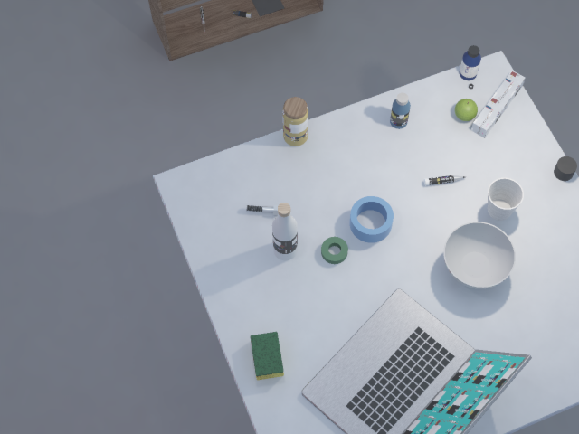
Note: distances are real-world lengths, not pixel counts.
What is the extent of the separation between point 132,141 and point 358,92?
845mm

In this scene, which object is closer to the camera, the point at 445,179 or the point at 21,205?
the point at 445,179

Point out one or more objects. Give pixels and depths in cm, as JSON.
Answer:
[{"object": "laptop", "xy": [410, 375], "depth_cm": 243.0}, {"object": "bottle", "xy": [400, 111], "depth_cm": 266.6}]

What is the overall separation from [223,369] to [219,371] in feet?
0.05

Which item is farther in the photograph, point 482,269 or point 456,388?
point 482,269

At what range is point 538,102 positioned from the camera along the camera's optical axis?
149.82 inches

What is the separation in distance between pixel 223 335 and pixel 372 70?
168.0 cm

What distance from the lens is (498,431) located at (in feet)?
7.82

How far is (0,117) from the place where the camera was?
12.467 feet

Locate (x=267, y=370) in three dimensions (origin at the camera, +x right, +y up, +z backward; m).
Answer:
(-0.051, -0.356, -2.415)

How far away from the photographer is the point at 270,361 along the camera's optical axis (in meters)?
2.42

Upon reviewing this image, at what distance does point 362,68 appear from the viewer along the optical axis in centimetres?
387.9

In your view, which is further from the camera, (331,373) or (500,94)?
(500,94)

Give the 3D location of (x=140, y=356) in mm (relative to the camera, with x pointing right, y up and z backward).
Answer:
(-485, -455, -3392)

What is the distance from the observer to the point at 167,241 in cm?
357.2

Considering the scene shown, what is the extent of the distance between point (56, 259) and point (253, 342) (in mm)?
1318

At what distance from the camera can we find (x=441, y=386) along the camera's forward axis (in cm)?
241.9

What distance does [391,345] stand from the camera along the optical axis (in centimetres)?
246.4
